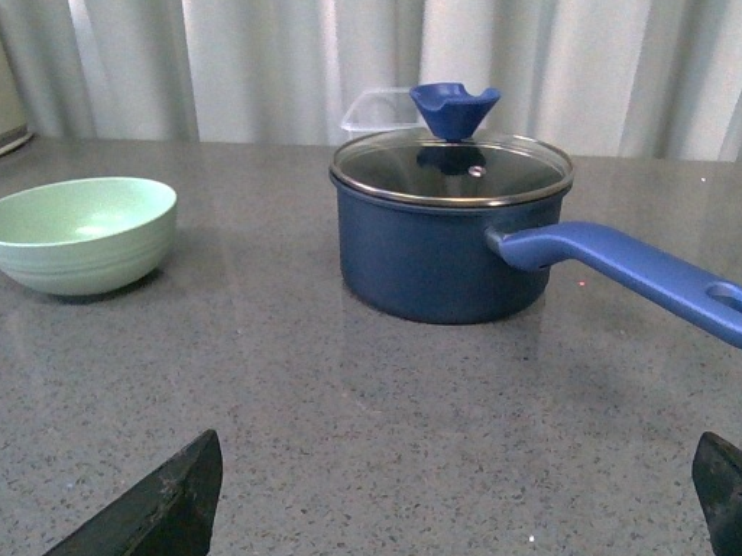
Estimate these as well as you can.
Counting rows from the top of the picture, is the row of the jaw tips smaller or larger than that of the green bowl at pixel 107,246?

The row number is larger for the jaw tips.

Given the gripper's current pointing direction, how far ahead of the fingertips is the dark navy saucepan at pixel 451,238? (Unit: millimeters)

Around 256 mm forward.

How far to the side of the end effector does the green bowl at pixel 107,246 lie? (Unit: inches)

Maybe 8.0 in left.

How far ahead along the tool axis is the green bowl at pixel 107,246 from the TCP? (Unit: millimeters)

It's 276 mm.

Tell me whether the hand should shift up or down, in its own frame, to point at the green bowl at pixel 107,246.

To aim directly at the green bowl at pixel 107,246, the end effector must shift, in its own frame, down.

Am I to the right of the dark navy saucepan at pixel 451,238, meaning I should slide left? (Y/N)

N.

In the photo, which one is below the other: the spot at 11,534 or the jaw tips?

The spot at 11,534 appears below the jaw tips in the photo.

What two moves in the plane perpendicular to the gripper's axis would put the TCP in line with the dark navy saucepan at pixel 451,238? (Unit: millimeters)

The gripper should go 23 mm right and 65 mm down.

